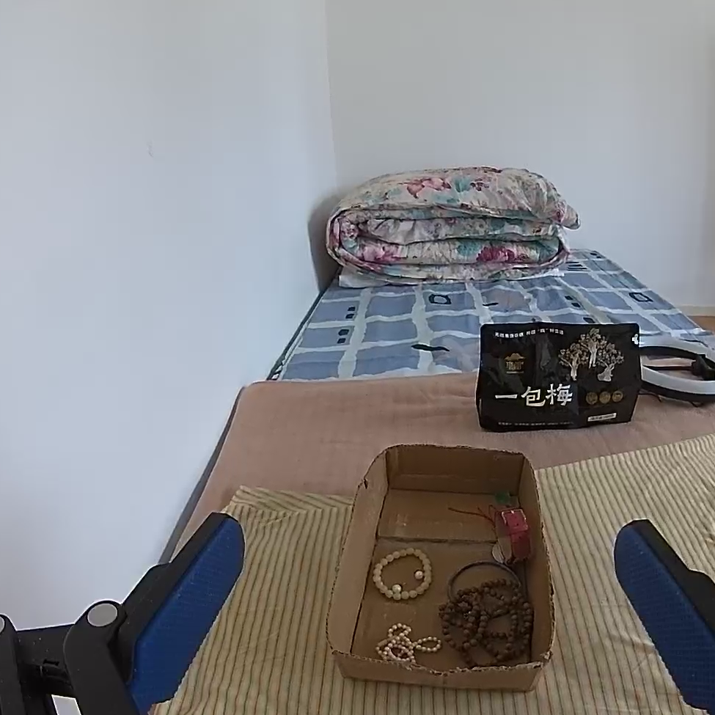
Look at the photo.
* **the box at (433,500) depth estimate:** 50 cm
* **grip width for the bead jewelry at (396,593):** 6 cm
* **distance between the bead jewelry at (396,593) and the box at (433,500):** 13 cm
